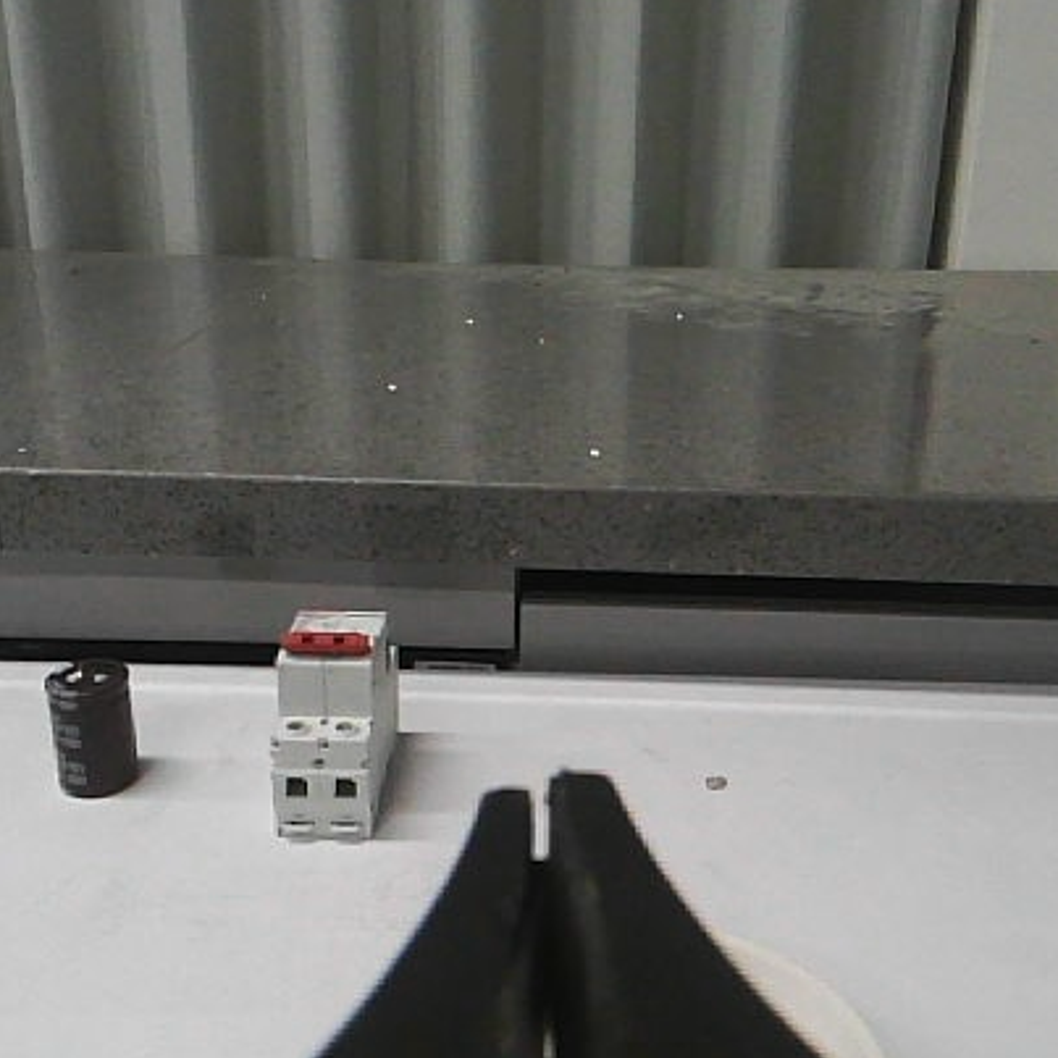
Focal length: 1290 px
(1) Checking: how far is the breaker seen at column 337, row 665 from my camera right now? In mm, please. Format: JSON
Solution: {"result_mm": 465}
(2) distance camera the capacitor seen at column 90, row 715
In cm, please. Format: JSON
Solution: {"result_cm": 48.4}
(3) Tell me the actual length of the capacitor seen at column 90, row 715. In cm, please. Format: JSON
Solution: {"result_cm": 5.2}
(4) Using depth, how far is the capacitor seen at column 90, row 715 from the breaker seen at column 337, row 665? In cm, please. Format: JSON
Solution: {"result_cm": 9.8}
